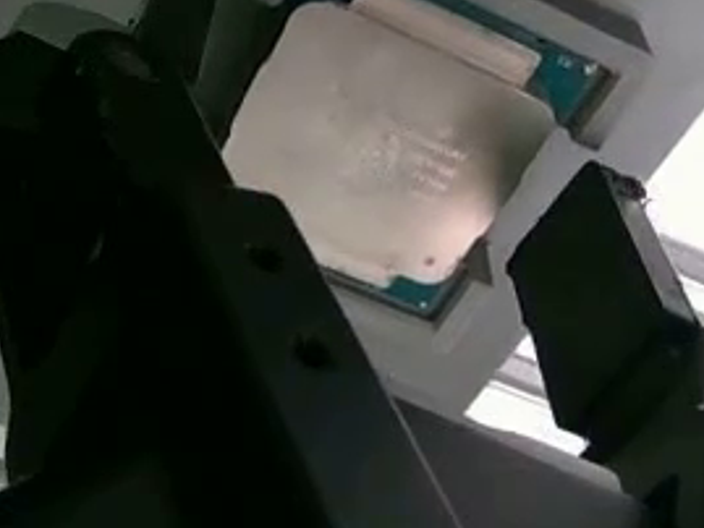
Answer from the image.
(1) Which one is closer to the lens, point [14, 64] or point [592, 194], in this image?
Solution: point [14, 64]
(2) distance from camera to point [176, 56] (centimetres)? Leave out the unit.
Solution: 11.8
(3) Estimate the camera's range to point [404, 22]. [centimetres] Leave out the unit.
Solution: 14.5
(4) How far is point [404, 22] from point [176, 56] (centimetres)? Leave out the unit.
Solution: 4.0
(5) Depth of point [179, 27] from the viewer (centimetres)? Leave out the unit.
Solution: 12.3
(6) Less than 7.9 centimeters between the lens and point [443, 286]? True or false?
Solution: false
